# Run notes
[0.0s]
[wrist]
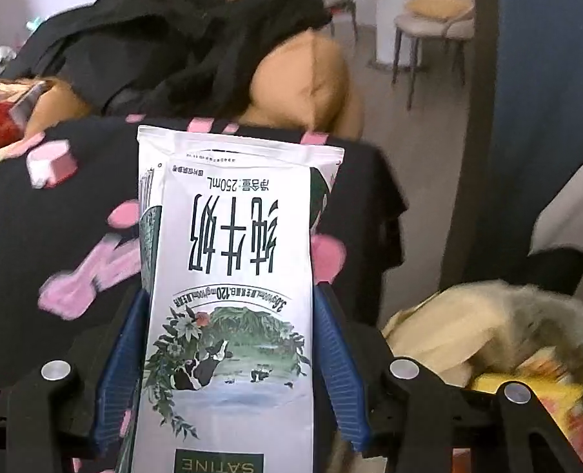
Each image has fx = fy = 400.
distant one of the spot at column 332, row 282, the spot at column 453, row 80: The spot at column 453, row 80
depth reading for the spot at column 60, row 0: 72 inches
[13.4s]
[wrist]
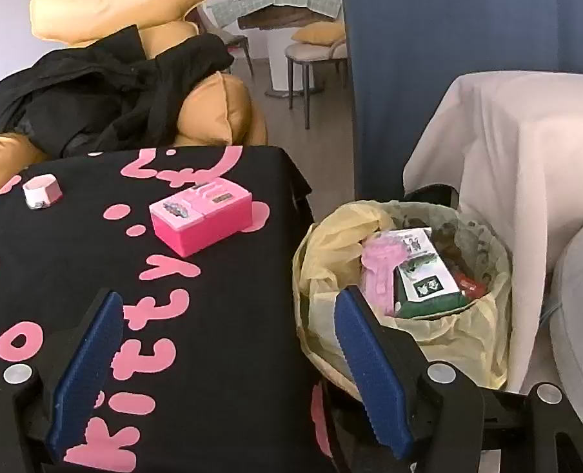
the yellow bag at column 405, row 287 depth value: 15 inches
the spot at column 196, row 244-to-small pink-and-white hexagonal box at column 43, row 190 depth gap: 4 inches
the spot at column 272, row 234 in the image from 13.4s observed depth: 19 inches
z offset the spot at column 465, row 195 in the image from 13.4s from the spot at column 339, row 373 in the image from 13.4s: 5 inches
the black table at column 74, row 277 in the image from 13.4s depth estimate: 16 inches
